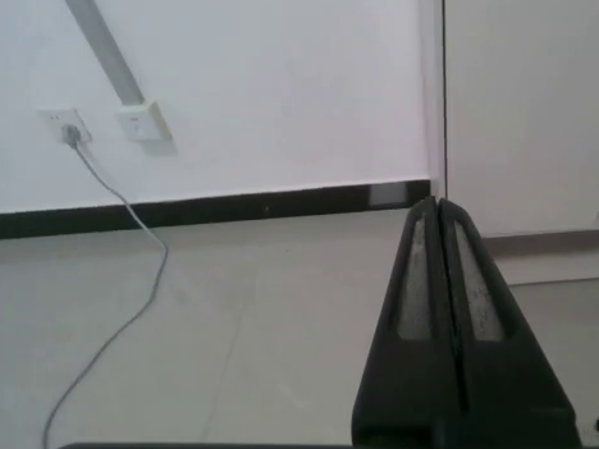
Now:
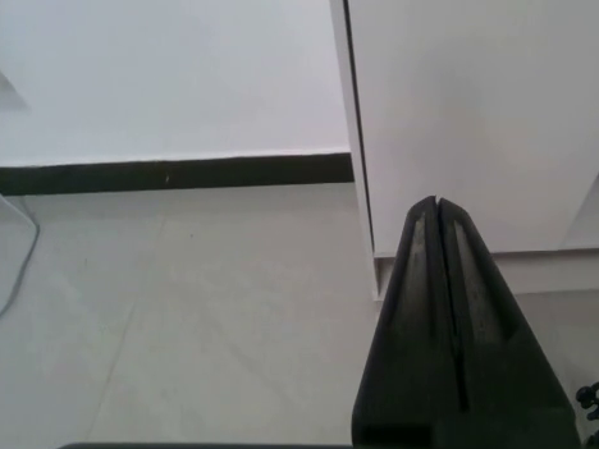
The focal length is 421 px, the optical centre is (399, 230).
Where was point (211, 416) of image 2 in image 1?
[317, 379]
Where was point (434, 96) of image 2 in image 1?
[498, 96]
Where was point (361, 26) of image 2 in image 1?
[454, 49]
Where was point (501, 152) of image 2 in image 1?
[545, 139]
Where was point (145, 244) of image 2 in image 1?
[251, 258]
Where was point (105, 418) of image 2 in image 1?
[231, 383]
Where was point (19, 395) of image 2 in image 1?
[162, 368]
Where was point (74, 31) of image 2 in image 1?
[223, 93]
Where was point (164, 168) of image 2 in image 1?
[266, 199]
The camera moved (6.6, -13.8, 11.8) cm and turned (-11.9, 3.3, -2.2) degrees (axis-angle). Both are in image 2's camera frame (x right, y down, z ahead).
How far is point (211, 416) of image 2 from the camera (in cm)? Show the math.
In image 1: (317, 379)
Lens distortion: small
Without the rotation = (317, 379) rotated by (11.9, -3.3, 2.2) degrees = (292, 284)
Disparity in y = 284 - 416 = -132 px
Pixels from centre = 284 - 230 = 54 px
Depth = (focal length × move down - pixels from centre × move ahead) / disparity = (421 × (-13.8) - 54 × 11.8) / (-132) = (-5809.8 - 637.2) / (-132) = -6447 / (-132) = 48.8 cm
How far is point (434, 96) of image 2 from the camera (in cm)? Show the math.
In image 1: (498, 96)
Lens distortion: small
Without the rotation = (498, 96) rotated by (11.9, -3.3, 2.2) degrees = (488, -2)
Disparity in y = -2 - 96 = -98 px
Pixels from centre = -2 - 230 = -232 px
Depth = (focal length × move down - pixels from centre × move ahead) / disparity = (421 × (-13.8) - (-232) × 11.8) / (-98) = (-5809.8 - (-2737.6)) / (-98) = -3072.2 / (-98) = 31.3 cm
